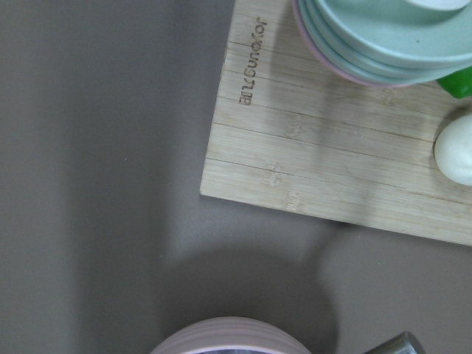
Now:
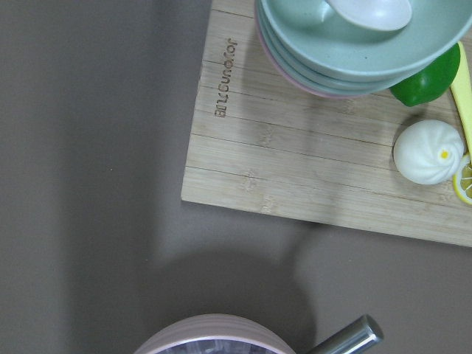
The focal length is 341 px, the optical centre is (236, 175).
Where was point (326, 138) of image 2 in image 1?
[361, 131]
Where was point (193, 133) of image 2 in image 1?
[215, 122]
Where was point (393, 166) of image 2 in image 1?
[433, 164]
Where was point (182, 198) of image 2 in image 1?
[201, 192]
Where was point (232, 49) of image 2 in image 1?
[261, 29]
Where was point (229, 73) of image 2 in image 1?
[257, 56]
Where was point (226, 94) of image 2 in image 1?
[253, 80]
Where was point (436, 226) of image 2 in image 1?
out of view
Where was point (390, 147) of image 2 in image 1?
[431, 142]
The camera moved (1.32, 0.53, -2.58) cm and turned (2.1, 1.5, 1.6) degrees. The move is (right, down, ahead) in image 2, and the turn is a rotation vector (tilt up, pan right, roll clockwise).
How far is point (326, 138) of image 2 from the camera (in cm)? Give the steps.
In image 1: (361, 131)
Lens distortion: small
Corrected for the turn = (361, 131) rotated by (-2.1, -1.5, -1.6) degrees = (349, 141)
Shift in x = 349 - 326 = 23 px
Pixels from centre = 349 - 236 = 113 px
Depth = (focal length · move right - pixels from centre · move ahead) / shift = (341 · 1.32 - 113 · (-2.58)) / 23 = (450.12 - (-291.54)) / 23 = 741.66 / 23 = 32.2 cm
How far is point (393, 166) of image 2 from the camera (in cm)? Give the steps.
In image 1: (433, 164)
Lens distortion: small
Corrected for the turn = (433, 164) rotated by (-2.1, -1.5, -1.6) degrees = (421, 171)
Shift in x = 421 - 393 = 28 px
Pixels from centre = 421 - 236 = 185 px
Depth = (focal length · move right - pixels from centre · move ahead) / shift = (341 · 1.32 - 185 · (-2.58)) / 28 = (450.12 - (-477.3)) / 28 = 927.42 / 28 = 33.1 cm
